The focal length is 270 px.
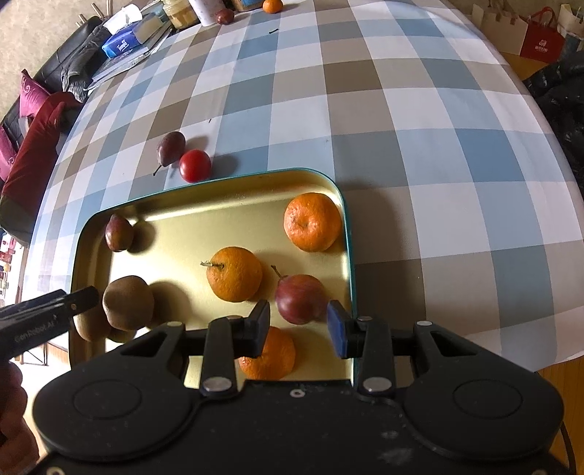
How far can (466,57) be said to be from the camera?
0.26m

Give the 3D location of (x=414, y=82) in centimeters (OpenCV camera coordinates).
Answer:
(13.3, -18.2, 25.6)

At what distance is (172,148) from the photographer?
271mm

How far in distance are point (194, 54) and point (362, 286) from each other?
0.49 metres

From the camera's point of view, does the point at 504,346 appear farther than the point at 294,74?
No

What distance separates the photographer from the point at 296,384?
0.06 meters

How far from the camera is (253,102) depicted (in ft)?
0.97

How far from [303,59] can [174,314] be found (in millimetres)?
343

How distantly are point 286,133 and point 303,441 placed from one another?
0.27 metres

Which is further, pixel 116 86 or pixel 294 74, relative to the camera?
pixel 116 86

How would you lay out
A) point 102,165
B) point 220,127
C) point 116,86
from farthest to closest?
point 116,86 → point 102,165 → point 220,127

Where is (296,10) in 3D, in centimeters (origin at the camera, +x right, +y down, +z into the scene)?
(-0.5, -42.9, 37.4)

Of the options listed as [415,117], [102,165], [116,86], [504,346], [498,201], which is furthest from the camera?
[116,86]

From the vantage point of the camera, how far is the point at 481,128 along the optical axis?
0.22 meters

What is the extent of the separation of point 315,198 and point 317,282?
0.206ft

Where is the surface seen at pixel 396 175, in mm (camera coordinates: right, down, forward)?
(85, -57, 225)

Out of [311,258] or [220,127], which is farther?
[220,127]

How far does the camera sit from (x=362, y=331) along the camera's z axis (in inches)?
3.79

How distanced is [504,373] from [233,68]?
0.43m

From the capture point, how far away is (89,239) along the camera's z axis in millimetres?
266

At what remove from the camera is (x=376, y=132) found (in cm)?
24.4

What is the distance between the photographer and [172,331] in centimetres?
8.1

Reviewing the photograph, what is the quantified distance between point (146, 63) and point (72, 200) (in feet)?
1.14
